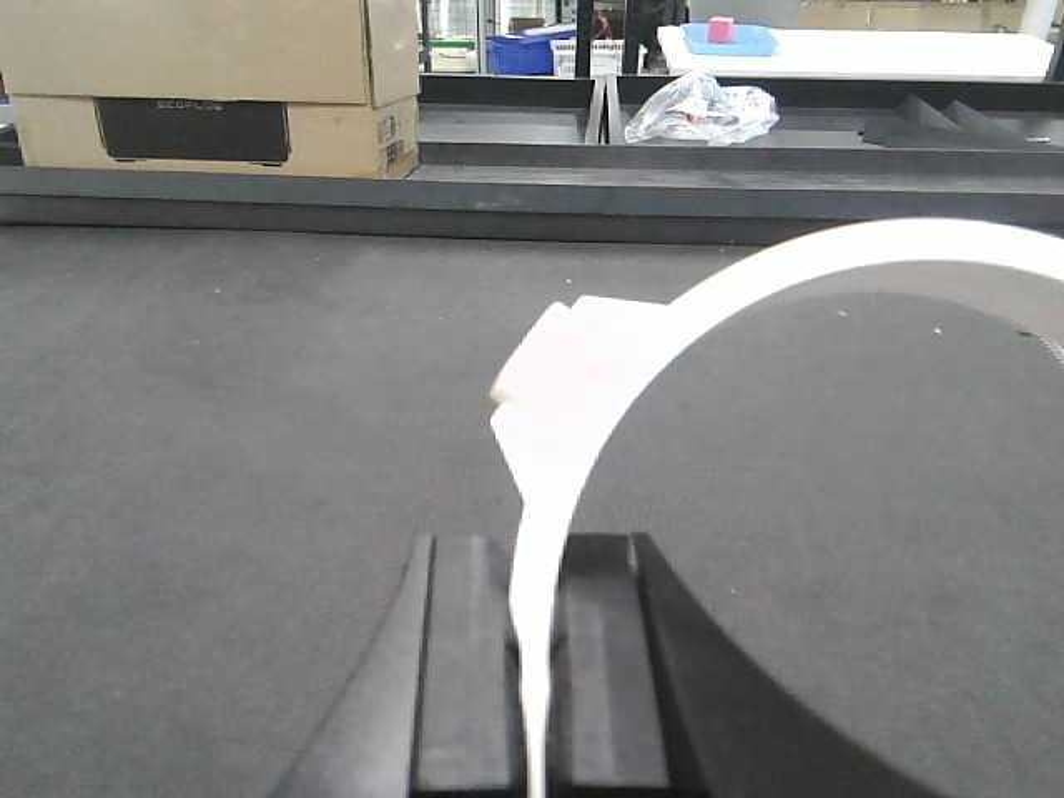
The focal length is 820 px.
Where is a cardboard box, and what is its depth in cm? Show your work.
Location: (64, 132)
Endpoints: (214, 170), (215, 102)
Size in pixels = √((215 - 214)² + (170 - 102)²) = 68 px
Physical size ≈ 8.8 cm
Depth = focal length × physical size / size in pixels = 820 × 8.8 / 68 = 106.1 cm
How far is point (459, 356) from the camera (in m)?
0.784
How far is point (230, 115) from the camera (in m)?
1.074
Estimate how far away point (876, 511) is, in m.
0.578
